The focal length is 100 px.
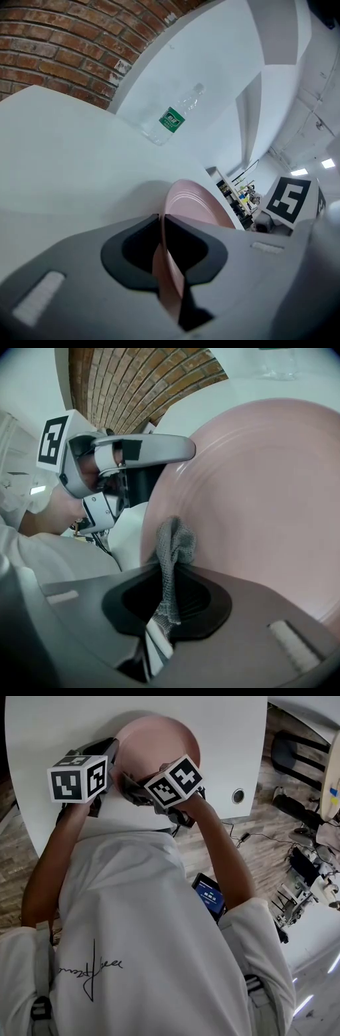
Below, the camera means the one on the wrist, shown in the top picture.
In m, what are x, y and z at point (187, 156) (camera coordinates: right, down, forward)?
(0.090, -0.069, 0.507)

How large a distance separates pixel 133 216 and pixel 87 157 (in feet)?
0.337

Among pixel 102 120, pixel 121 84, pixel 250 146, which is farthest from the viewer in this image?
pixel 250 146

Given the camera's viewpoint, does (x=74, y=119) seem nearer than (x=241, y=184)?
Yes

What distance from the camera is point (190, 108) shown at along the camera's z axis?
0.892ft

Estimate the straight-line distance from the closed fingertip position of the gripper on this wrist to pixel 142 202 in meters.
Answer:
0.046

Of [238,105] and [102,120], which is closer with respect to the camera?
[102,120]

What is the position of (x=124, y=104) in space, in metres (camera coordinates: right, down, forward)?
(-0.133, -0.198, 0.250)

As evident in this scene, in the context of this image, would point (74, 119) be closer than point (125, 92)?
Yes

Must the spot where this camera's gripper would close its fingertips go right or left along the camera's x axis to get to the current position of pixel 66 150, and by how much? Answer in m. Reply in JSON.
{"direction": "left", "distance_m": 0.131}

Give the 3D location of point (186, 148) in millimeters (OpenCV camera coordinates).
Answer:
(96, -121, 555)

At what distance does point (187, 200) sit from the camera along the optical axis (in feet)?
0.689

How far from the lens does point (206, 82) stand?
29.8cm

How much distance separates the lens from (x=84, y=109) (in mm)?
166

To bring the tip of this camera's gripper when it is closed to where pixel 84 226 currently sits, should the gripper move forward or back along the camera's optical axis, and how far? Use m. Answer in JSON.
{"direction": "back", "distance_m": 0.044}

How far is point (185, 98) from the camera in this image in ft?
0.846

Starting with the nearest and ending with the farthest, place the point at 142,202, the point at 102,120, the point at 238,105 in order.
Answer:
the point at 142,202 < the point at 102,120 < the point at 238,105

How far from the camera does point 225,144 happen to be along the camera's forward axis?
1.162 metres

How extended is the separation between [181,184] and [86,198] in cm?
15.6

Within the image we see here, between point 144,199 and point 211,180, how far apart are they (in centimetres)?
49.2

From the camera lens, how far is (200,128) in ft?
1.587

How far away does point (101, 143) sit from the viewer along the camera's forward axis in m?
0.148

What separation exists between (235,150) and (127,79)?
167.4cm

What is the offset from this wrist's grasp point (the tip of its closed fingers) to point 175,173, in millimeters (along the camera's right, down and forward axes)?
(17, -44, 167)

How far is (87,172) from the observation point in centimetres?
10.0

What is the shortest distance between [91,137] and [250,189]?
330.7 cm

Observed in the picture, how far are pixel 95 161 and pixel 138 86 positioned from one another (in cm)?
25.3
